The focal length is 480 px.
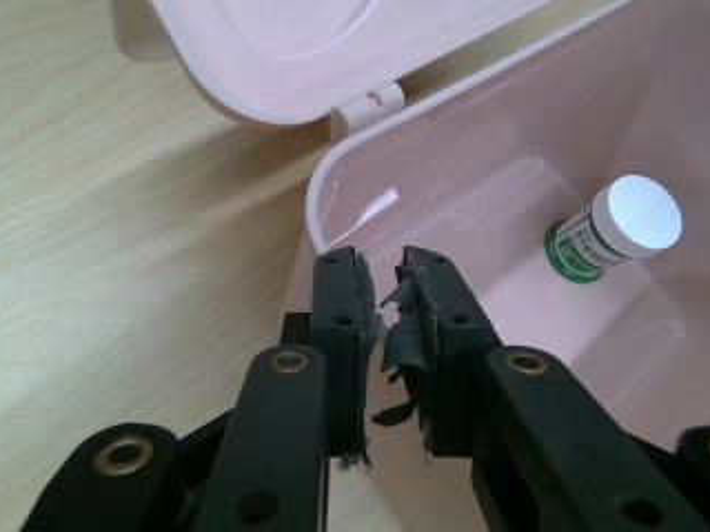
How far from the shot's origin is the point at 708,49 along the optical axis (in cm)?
21.3

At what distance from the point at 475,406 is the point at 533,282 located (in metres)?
0.21

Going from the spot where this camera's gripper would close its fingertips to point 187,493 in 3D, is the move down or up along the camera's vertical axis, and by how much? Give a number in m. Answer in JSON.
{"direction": "down", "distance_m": 0.023}

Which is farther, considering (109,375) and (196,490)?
(109,375)

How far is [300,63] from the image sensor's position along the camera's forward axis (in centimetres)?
15.8

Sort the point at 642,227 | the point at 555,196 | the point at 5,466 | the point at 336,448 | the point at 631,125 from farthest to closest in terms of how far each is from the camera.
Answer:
1. the point at 555,196
2. the point at 631,125
3. the point at 642,227
4. the point at 5,466
5. the point at 336,448

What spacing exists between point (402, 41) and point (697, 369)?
0.802ft

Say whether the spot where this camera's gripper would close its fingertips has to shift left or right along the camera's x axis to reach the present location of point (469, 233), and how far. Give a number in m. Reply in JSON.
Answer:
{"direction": "right", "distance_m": 0.058}

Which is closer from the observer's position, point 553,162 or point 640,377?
point 640,377

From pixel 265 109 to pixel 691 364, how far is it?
27.3 cm

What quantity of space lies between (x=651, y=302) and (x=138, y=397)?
280 mm

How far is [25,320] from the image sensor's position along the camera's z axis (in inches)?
8.11

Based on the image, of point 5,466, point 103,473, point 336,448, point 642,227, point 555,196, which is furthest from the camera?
point 555,196

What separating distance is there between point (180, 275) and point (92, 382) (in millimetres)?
60

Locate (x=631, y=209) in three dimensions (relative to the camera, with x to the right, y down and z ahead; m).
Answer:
(0.133, -0.027, 0.236)

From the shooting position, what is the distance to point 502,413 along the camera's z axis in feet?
0.22

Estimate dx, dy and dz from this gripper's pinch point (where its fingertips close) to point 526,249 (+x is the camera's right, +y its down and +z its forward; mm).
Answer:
(93, -17, 166)

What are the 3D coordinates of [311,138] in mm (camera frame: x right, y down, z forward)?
(-25, -73, 275)

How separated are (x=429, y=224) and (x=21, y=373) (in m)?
0.21

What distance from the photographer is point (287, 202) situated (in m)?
0.26

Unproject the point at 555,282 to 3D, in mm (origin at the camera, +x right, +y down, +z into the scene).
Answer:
(114, 9, 276)

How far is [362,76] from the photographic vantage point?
0.15 meters

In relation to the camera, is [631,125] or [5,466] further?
[631,125]

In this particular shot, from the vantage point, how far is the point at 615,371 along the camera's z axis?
0.868 ft

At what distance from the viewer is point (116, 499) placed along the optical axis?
0.171 feet

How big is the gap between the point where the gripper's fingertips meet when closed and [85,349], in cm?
15.9

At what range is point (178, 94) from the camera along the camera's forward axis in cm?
26.5
